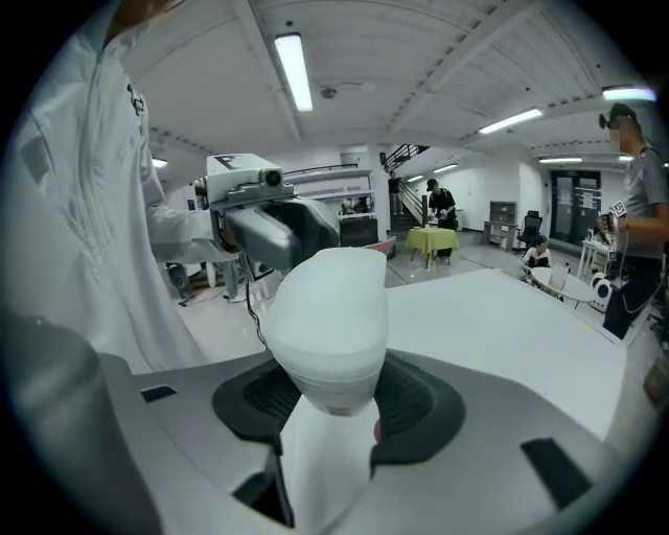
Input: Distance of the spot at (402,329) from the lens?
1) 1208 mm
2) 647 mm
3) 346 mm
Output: 3)
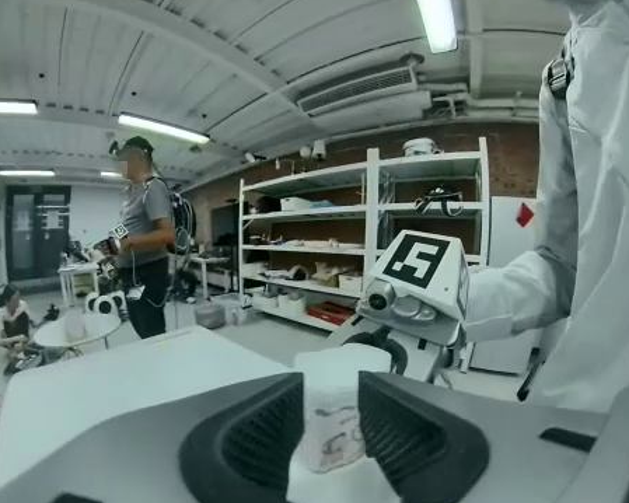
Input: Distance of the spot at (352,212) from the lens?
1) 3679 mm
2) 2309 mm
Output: 2)
